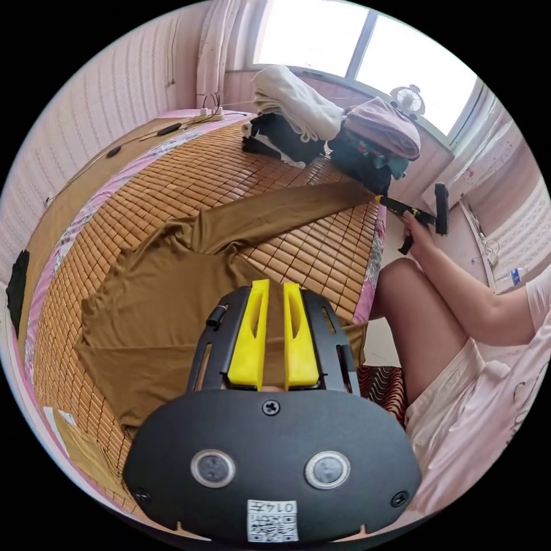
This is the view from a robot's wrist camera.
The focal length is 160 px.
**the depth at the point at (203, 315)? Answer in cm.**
25.5cm

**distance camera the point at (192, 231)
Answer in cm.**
31.9cm

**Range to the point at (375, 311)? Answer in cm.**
39.1cm

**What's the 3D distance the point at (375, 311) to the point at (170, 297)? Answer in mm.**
486mm

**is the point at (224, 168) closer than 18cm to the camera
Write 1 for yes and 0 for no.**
0

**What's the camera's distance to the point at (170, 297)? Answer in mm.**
260mm

